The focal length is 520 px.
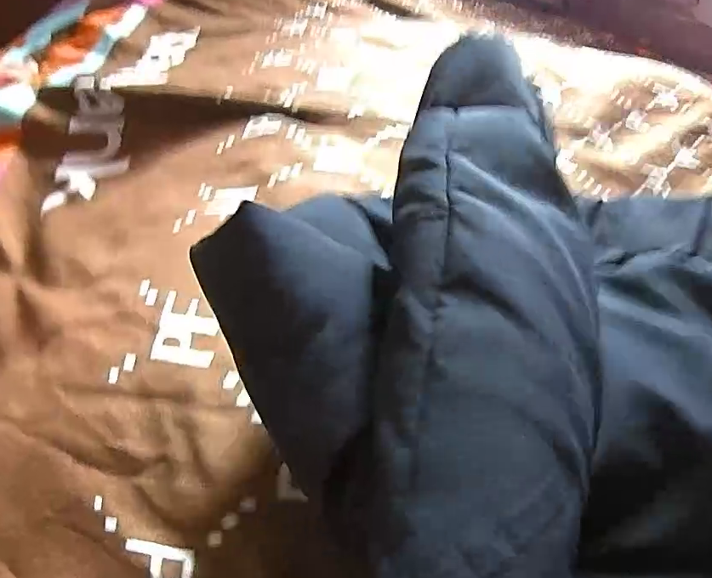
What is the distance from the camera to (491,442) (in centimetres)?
7.9

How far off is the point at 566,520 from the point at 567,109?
47.7cm

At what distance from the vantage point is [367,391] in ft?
0.341

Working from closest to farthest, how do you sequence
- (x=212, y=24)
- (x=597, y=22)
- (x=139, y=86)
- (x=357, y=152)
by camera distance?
(x=357, y=152) < (x=139, y=86) < (x=212, y=24) < (x=597, y=22)

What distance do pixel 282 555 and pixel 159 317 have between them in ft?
0.359

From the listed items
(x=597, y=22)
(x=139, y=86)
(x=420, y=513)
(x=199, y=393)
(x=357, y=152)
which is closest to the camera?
(x=420, y=513)

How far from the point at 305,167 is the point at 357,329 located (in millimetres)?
209

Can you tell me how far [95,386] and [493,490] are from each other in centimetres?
16.6

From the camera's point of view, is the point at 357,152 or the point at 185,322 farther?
the point at 357,152

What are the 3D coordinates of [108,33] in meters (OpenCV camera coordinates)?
(-0.325, -0.339, 0.559)

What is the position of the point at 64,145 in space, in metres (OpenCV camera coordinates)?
(-0.250, -0.134, 0.386)

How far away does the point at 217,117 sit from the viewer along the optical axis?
0.369 meters

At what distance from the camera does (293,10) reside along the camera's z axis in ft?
2.140

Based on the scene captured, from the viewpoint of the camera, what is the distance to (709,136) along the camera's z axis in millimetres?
474

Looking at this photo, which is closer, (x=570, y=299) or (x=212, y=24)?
(x=570, y=299)

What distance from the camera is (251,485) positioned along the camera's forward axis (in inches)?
6.44

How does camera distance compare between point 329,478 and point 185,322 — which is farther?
point 185,322

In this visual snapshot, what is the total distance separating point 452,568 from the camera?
0.067m

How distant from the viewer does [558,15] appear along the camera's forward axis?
0.941 metres

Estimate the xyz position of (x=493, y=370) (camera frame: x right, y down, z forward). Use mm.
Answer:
(23, 14, 86)

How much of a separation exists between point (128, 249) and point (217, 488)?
15.3cm

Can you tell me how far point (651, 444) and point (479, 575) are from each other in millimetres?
84

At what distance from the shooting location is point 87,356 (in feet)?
0.639
